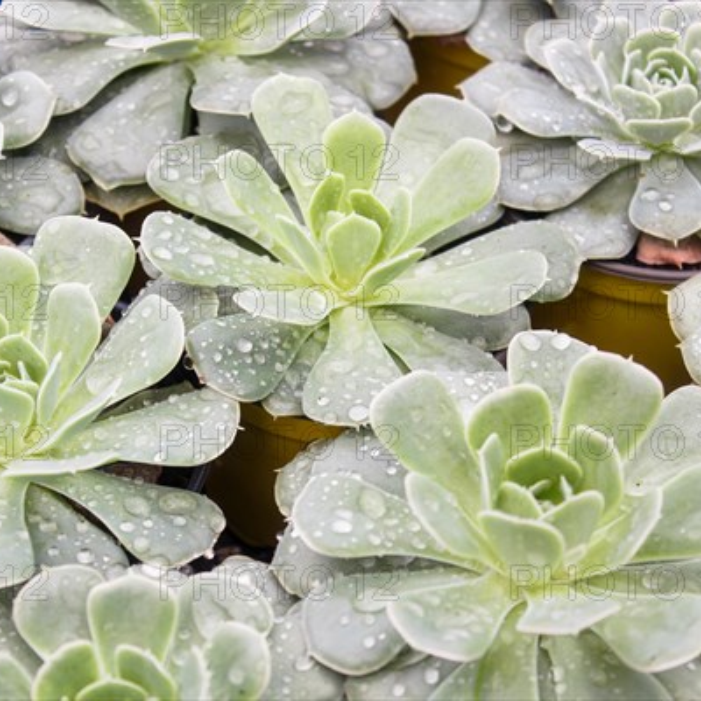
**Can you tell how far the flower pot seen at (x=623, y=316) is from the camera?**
650 millimeters

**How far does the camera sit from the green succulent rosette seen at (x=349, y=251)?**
577 millimeters

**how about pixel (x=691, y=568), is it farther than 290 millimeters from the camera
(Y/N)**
Y

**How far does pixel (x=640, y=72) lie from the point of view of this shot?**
628 millimeters

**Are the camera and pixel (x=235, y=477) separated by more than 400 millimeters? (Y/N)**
Y

